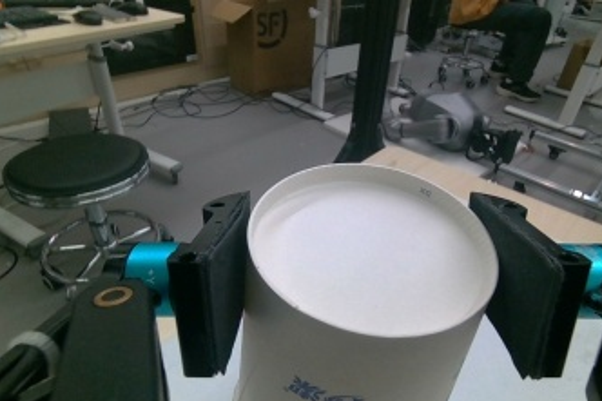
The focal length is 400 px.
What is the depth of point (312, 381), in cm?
7.5
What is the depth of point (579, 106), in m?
2.288
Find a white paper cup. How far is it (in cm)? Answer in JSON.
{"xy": [374, 274], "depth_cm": 8.3}
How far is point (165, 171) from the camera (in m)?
1.636
